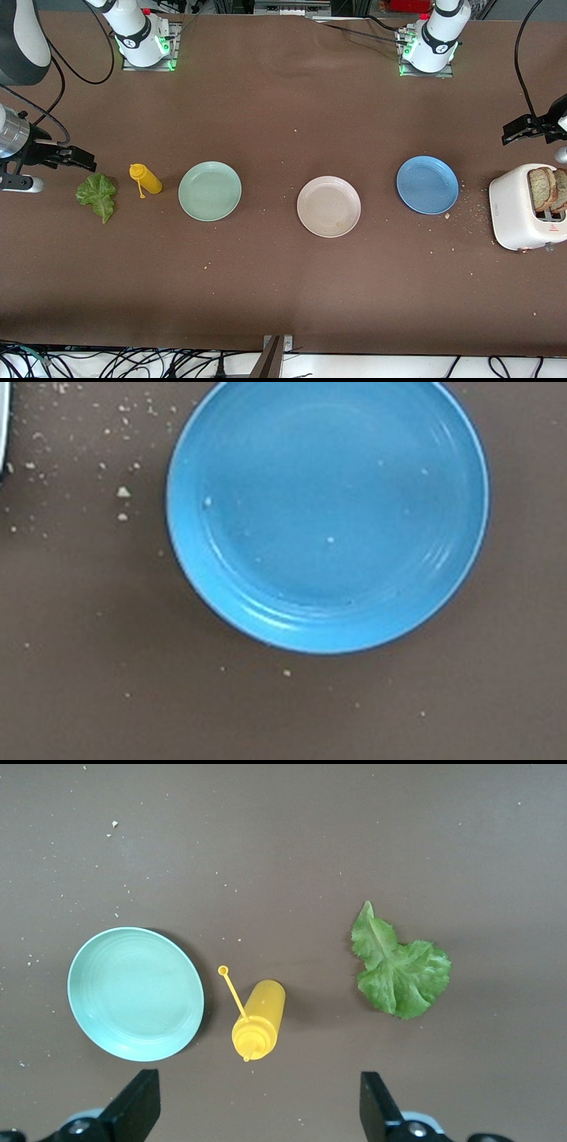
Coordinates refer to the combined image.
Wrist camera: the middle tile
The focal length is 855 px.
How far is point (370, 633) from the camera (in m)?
0.545
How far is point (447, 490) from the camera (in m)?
0.534
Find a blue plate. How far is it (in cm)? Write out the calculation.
Location: (328, 495)
Edges: (166, 497), (488, 497)
Span in the image = 488 − 166 = 322 px
Real span ≈ 19.8 cm
Distance from the camera = focal length × real span / span in the image = 855 × 19.8 / 322 = 52.6 cm
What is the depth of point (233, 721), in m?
0.583
